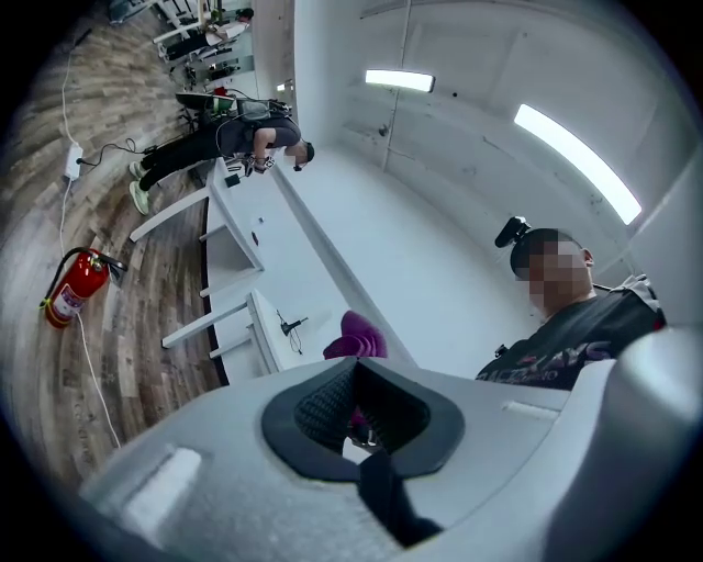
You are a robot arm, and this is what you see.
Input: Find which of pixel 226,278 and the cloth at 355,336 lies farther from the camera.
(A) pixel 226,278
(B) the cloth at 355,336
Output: A
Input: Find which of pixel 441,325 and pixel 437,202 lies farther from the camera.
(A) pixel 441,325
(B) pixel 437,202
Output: B
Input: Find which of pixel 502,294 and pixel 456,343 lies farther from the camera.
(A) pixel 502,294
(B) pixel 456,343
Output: A
